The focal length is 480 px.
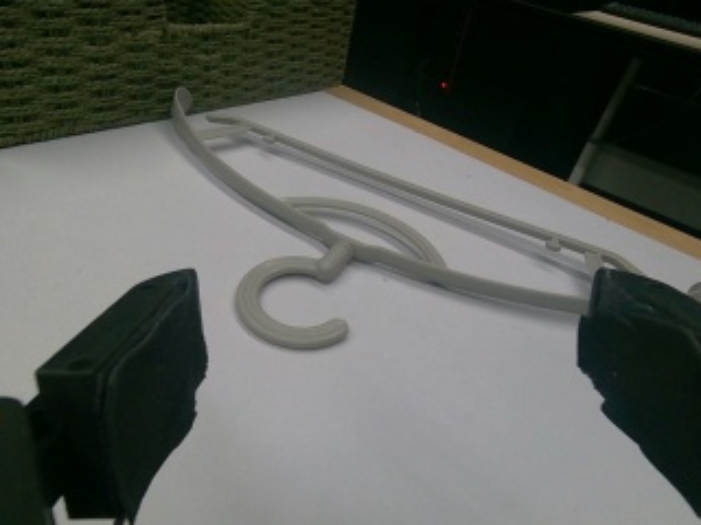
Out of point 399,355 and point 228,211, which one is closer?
point 399,355

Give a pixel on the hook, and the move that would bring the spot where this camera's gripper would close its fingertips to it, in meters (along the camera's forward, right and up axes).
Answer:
[290, 302], offset (0.140, -0.040, -0.015)

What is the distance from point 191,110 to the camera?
0.420 m

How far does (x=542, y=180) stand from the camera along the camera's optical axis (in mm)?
501

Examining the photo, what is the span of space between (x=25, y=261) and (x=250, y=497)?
0.558 feet

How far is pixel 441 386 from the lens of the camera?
22.6cm

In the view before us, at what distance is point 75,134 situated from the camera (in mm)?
354

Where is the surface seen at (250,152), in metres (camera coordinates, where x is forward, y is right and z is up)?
(0.386, -0.081, 0.090)

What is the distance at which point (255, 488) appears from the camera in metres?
0.171

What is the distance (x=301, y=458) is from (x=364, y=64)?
1.988 meters

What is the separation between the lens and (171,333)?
0.252 feet

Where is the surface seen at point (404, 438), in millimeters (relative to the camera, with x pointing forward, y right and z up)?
(199, 22, -74)

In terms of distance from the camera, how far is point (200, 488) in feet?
0.548

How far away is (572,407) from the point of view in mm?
230

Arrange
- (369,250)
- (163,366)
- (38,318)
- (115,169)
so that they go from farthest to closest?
(115,169) > (369,250) > (38,318) > (163,366)

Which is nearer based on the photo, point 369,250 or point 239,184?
point 369,250

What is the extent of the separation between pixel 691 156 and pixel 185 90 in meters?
1.593

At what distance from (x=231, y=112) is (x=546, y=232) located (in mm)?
296
